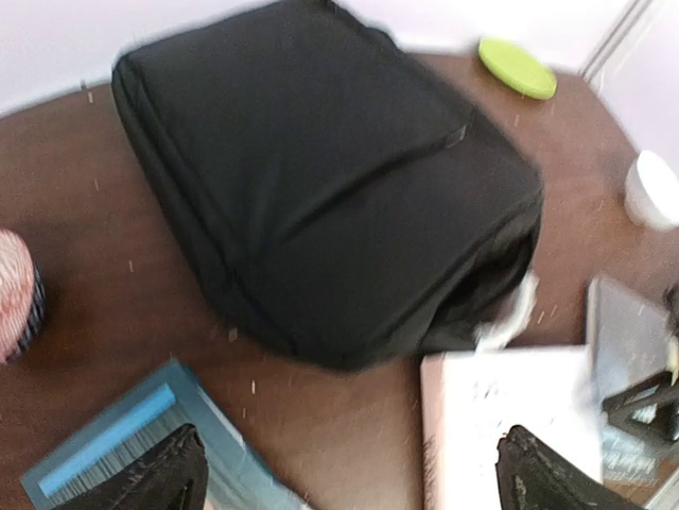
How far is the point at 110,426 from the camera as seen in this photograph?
0.626 ft

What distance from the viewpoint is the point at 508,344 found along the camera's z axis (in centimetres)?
30.8

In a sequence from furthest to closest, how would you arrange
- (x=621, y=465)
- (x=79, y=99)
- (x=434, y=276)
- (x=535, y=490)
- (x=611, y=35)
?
(x=611, y=35) > (x=79, y=99) > (x=621, y=465) > (x=434, y=276) > (x=535, y=490)

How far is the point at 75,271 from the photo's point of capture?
10.38 inches

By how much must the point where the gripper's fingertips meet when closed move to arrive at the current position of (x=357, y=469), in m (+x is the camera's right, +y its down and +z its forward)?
(0.005, 0.104, 0.154)

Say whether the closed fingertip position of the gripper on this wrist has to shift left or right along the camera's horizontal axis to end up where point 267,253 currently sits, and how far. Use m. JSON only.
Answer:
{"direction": "left", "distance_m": 0.058}

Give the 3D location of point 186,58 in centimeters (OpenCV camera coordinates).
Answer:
(-15.3, -19.4, 27.4)

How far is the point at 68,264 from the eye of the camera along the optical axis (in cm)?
26.4

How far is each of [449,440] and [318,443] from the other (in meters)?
0.098

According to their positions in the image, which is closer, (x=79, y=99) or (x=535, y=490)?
(x=535, y=490)

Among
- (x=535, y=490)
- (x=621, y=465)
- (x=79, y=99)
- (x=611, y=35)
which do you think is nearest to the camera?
(x=535, y=490)

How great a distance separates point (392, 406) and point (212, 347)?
0.494ft

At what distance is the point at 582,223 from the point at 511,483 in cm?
42.1

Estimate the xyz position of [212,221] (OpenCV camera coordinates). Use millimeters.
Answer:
(-100, -33, 248)

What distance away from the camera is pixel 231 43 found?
29.0 centimetres

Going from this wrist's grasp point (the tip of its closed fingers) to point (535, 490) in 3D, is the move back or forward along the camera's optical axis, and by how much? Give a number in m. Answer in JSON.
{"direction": "back", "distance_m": 0.025}

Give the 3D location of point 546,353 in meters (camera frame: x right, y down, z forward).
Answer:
(0.169, 0.074, 0.268)

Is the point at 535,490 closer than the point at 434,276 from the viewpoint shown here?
Yes

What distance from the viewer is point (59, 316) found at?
0.245m

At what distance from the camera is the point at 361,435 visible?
0.847ft

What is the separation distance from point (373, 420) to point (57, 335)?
28.3 cm

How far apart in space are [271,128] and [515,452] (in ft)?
0.890

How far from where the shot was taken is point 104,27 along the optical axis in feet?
1.035

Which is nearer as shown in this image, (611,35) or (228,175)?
(228,175)

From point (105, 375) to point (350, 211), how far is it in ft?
0.782

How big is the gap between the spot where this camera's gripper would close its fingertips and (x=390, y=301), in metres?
0.126

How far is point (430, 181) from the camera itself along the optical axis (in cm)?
27.2
